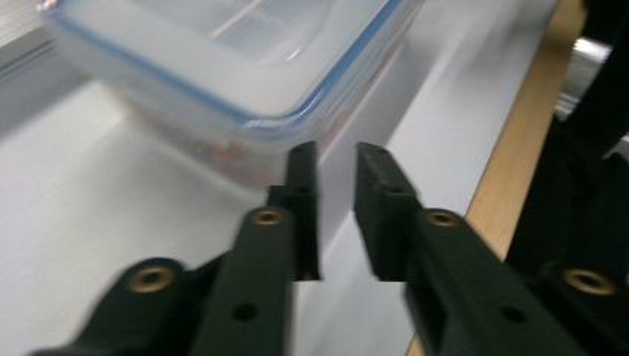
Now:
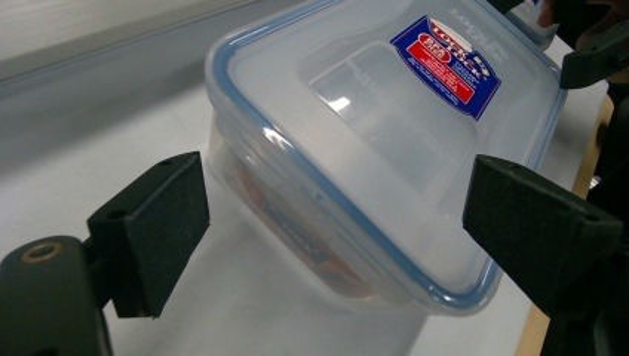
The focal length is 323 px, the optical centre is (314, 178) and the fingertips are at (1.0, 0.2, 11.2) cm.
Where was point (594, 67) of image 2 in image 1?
out of view
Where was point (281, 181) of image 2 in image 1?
[129, 88]
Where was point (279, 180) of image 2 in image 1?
[128, 88]
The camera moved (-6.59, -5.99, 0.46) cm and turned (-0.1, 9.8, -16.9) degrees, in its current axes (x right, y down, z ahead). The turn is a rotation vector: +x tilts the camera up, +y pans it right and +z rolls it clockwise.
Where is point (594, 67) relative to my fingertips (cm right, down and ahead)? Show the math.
Same point in image 1: out of view, so can't triangulate
Depth ≈ 16.6 cm
Right of the camera = (x − centre x) × depth / focal length = (594 − 314) × 16.6 / 323 = 14.4 cm
Down from the camera = (y − centre y) × depth / focal length = (67 − 178) × 16.6 / 323 = -5.7 cm
Offset = (right, down, depth) − fingertips = (14.4, -5.7, 16.6) − (1.0, 0.2, 11.2) = (13.4, -5.9, 5.4) cm
Would closing now pinch that exact spot? no
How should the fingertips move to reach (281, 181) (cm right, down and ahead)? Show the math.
Same point in image 1: (129, 88)
Lens distortion: small
Corrected for the turn = (129, 88) rotated by (0.1, -9.8, 16.9) degrees = (88, 13)
Disparity in x = 88 − 281 = -193 px
Pixels from centre = 88 − 314 = -226 px
Depth = (focal length × move right − pixels from centre × move ahead) / disparity = (323 × (-6.59) − (-226) × 0.46) / (-193) = (-2128.57 − (-103.96)) / (-193) = -2024.61 / (-193) = 10.5 cm
Right of the camera = (x − centre x) × depth / focal length = (281 − 314) × 10.5 / 323 = -1.1 cm
Down from the camera = (y − centre y) × depth / focal length = (181 − 178) × 10.5 / 323 = 0.1 cm
Offset = (right, down, depth) − fingertips = (-1.1, 0.1, 10.5) − (1.0, 0.2, 11.2) = (-2.1, -0.1, -0.7) cm
Would closing now pinch that exact spot? maybe
